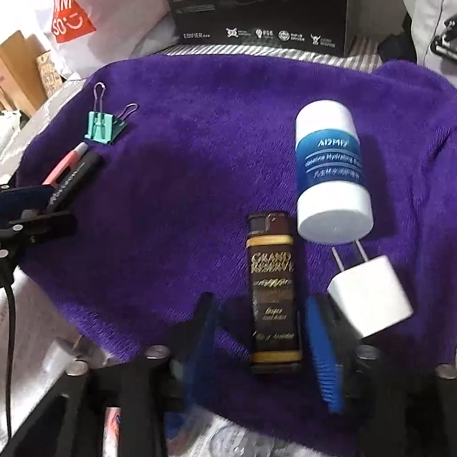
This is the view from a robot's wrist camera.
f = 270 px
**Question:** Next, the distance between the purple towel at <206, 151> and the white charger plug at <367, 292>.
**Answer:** Somewhere around 5.4 inches.

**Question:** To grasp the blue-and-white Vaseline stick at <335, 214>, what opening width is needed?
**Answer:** Close to 1.2 inches.

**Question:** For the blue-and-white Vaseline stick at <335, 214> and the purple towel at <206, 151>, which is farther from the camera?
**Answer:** The purple towel, I'd say.

